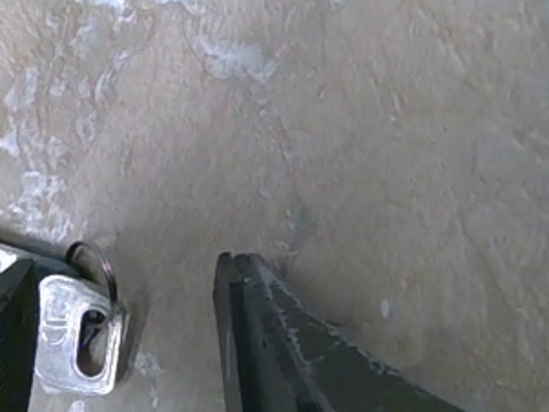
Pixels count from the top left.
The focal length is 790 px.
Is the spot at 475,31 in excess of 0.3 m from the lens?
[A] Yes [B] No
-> [B] No
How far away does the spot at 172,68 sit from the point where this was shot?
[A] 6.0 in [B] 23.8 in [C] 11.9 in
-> [A] 6.0 in
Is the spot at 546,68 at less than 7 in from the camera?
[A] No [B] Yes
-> [B] Yes
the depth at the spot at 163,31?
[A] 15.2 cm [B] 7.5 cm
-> [A] 15.2 cm
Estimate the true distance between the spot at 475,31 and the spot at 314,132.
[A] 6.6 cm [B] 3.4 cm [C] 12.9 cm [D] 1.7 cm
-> [B] 3.4 cm
